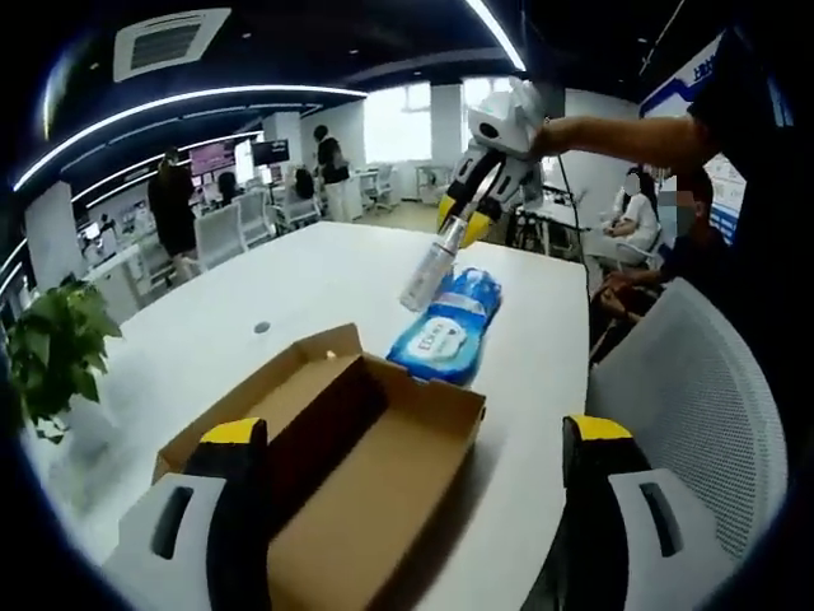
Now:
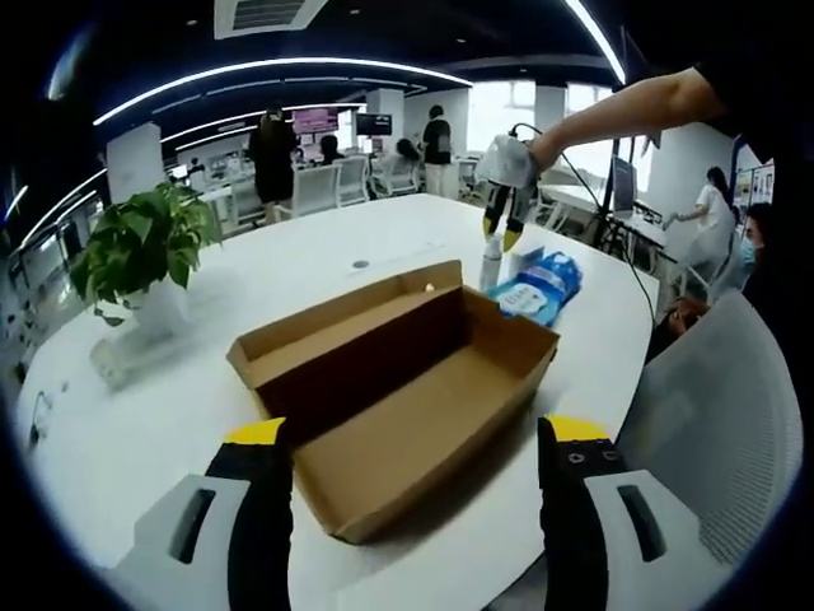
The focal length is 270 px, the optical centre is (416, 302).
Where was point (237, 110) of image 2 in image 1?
[140, 155]
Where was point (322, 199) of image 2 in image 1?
[227, 242]
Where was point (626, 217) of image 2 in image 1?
[537, 206]
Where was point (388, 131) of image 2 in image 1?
[286, 157]
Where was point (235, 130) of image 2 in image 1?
[140, 177]
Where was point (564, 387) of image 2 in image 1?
[504, 430]
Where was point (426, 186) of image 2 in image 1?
[329, 207]
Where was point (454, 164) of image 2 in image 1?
[354, 179]
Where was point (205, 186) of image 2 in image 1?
[117, 244]
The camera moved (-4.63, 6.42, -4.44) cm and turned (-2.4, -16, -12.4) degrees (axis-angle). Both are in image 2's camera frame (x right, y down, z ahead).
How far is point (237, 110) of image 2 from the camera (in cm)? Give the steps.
Same point in image 1: (140, 155)
Lens distortion: too large to triangulate
Estimated depth ≈ 380.7 cm
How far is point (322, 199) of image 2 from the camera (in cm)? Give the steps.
Same point in image 1: (227, 242)
Lens distortion: too large to triangulate
Estimated depth ≈ 206.9 cm
